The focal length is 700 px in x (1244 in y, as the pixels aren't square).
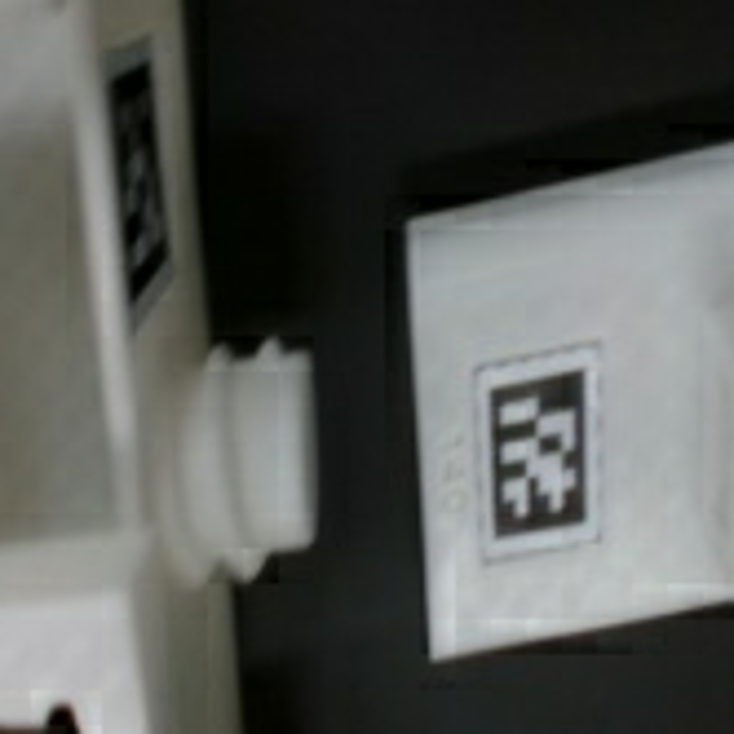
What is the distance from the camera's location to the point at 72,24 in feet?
0.341

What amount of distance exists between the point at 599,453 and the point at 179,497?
0.286ft

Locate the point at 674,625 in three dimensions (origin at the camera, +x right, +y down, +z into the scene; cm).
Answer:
(7.6, 3.6, 17.0)

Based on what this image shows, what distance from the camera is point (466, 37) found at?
5.78 inches

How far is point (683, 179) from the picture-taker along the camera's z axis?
14.1 cm

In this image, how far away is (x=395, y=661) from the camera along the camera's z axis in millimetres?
173

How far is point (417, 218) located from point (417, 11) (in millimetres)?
24

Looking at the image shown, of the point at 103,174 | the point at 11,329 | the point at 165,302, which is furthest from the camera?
the point at 11,329

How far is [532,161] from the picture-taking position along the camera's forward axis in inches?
5.94

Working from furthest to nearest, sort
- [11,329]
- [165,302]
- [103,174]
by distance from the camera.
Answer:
[11,329]
[165,302]
[103,174]

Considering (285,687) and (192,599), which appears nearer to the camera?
(192,599)

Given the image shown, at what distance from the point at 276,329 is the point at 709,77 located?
0.098 metres

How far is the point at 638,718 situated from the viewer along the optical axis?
0.573 feet

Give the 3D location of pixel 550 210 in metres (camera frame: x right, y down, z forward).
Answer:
(0.038, -0.018, 0.144)

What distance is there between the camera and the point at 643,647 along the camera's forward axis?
171 millimetres

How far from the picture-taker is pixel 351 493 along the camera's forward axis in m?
0.166

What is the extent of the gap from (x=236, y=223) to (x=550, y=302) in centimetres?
6.8

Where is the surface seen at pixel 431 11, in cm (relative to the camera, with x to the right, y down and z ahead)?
(1.3, -4.2, 14.6)

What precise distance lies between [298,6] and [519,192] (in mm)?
52

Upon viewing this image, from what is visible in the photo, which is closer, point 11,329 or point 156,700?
point 156,700

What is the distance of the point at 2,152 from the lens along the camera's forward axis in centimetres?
15.2

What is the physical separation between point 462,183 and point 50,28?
8.7 centimetres
